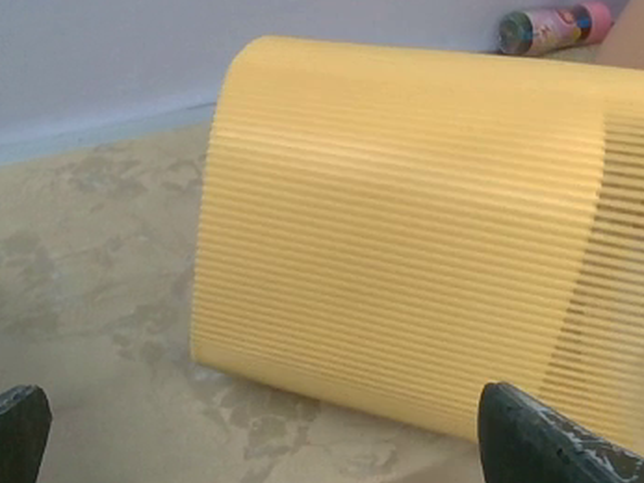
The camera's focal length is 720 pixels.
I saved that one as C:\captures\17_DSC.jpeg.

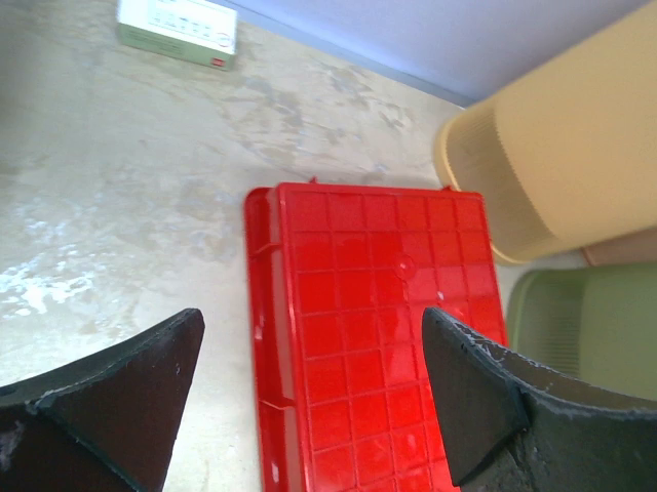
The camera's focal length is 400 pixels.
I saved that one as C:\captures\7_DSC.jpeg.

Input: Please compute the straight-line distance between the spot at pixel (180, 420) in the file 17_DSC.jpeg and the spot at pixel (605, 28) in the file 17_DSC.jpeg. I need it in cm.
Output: Best guess: 61.2 cm.
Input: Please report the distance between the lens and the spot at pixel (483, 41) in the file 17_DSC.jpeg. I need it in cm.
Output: 79.3 cm or so.
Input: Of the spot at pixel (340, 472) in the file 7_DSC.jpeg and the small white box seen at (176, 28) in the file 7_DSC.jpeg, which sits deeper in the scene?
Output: The small white box seen at (176, 28) in the file 7_DSC.jpeg, I'd say.
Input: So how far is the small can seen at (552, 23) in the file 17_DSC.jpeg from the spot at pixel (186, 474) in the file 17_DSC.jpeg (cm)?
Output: Somewhere around 57.5 cm.
